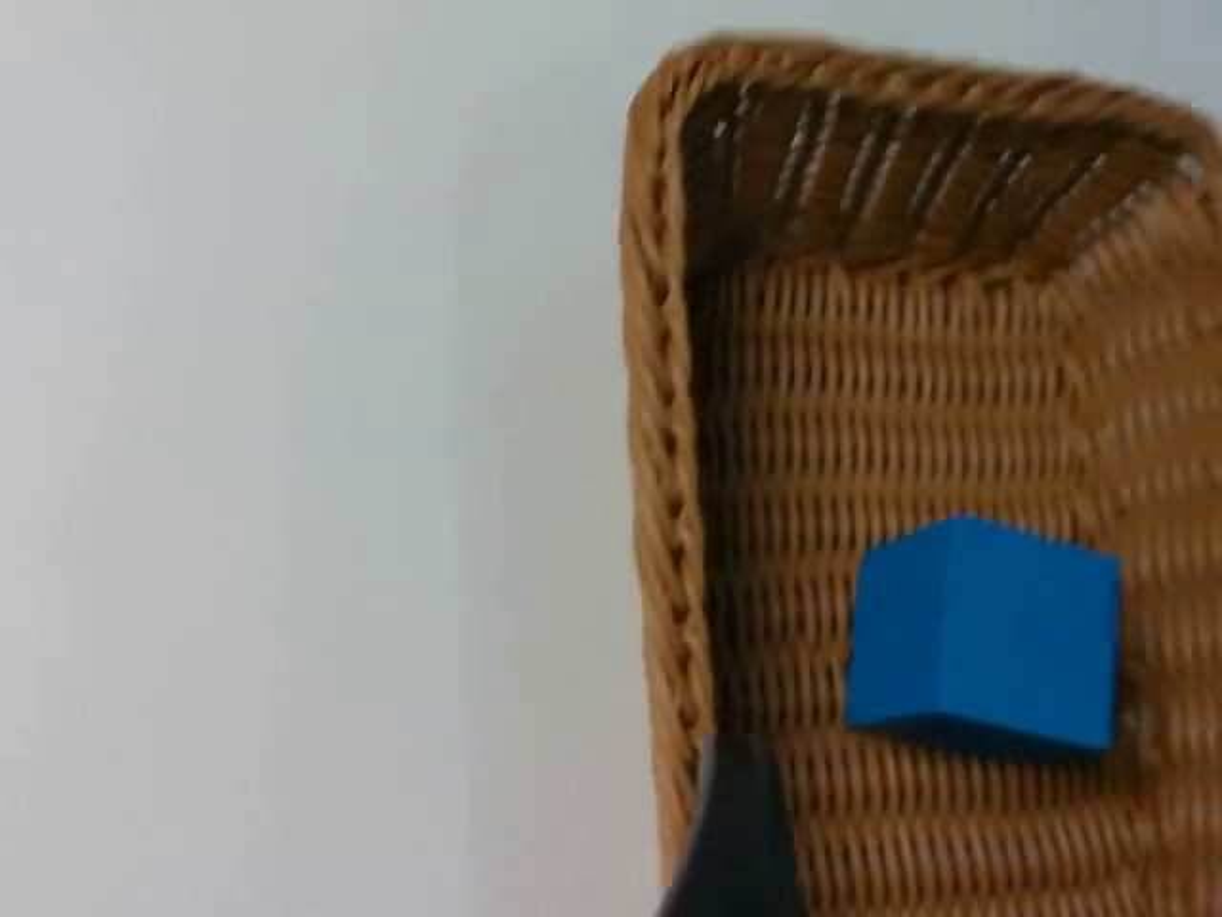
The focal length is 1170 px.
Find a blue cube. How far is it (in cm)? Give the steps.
Location: (984, 633)
Opposite edges: (850, 629), (1120, 646)
Span in pixels = √((1120 − 850)² + (646 − 629)²) = 271 px
Physical span ≈ 7.3 cm
Distance = focal length × physical span ÷ span in pixels = 1170 × 7.3 ÷ 271 = 31.5 cm
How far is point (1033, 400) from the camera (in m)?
0.390
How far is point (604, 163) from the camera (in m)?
0.377
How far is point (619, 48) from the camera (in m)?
0.387
